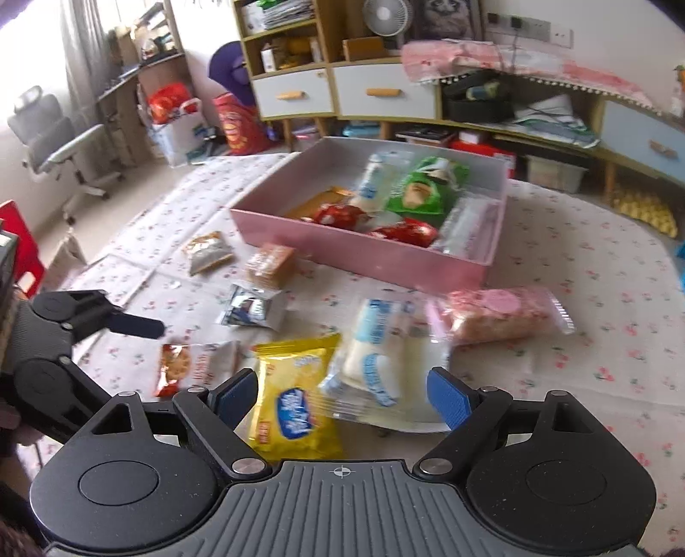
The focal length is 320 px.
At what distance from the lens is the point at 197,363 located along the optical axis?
222 millimetres

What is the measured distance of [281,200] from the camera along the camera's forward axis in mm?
367

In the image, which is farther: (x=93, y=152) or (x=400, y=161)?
(x=93, y=152)

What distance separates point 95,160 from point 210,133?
4.212 ft

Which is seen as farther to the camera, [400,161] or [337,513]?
[400,161]

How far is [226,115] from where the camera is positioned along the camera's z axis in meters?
1.318

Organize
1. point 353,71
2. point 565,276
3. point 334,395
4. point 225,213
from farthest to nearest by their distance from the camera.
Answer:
point 353,71
point 225,213
point 565,276
point 334,395

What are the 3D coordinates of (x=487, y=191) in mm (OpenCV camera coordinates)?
(173, -125, 342)

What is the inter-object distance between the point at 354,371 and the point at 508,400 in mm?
101

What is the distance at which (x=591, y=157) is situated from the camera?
2.357ft

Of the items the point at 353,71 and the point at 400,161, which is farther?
the point at 353,71

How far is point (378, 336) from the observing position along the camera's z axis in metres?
0.196

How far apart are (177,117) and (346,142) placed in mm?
1567

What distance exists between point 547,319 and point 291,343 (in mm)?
182

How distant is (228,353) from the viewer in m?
0.237

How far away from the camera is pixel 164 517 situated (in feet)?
0.123

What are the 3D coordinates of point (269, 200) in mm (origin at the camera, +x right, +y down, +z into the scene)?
(-85, -109, 349)

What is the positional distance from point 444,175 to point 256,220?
0.193 m

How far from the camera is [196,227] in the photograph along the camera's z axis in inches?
15.27

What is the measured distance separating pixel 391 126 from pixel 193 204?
2.865 ft

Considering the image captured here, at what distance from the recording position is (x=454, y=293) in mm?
217

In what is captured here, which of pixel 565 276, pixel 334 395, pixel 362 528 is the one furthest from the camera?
pixel 565 276

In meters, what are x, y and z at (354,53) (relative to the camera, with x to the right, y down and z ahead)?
(0.038, -0.819, 0.855)
